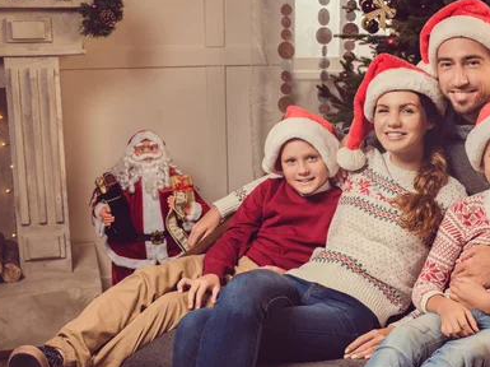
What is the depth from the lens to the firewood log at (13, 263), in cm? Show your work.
Edge pixels: (8, 238), (13, 282)
Real size across the view ≈ 18.6 cm
Size in pixels = sqrt((13 - 8)^2 + (282 - 238)^2) = 44 px
Focal length ≈ 770 px
Depth = focal length * real size / size in pixels = 770 * 18.6 / 44 = 325.5 cm
